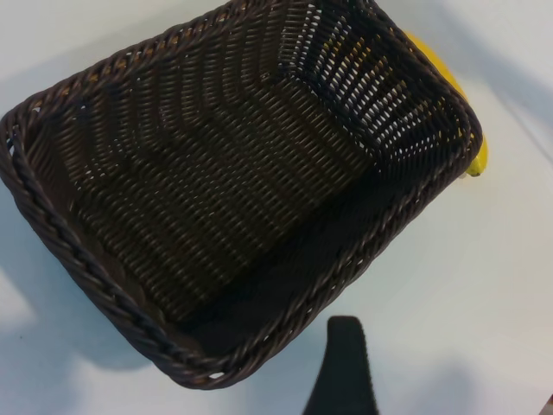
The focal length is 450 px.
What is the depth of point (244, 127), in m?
0.268
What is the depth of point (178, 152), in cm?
25.1
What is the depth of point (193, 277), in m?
0.229
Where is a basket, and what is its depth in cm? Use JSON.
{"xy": [52, 220], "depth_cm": 17.1}
